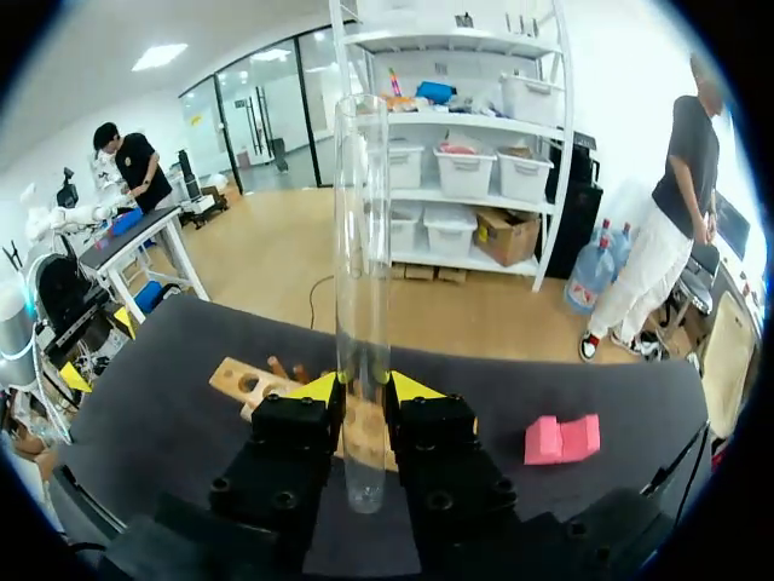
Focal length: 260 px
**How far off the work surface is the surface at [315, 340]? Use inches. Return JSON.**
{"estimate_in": 0.0}

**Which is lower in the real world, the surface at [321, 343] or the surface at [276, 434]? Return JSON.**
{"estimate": "surface at [321, 343]"}

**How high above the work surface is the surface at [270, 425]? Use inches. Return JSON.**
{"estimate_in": 7.9}

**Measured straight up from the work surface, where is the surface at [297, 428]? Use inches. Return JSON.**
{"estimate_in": 7.9}

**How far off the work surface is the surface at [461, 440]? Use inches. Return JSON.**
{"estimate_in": 7.5}

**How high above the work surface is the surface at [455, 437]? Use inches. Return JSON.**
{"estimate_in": 7.6}

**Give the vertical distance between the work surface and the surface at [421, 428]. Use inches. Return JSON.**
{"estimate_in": 7.7}

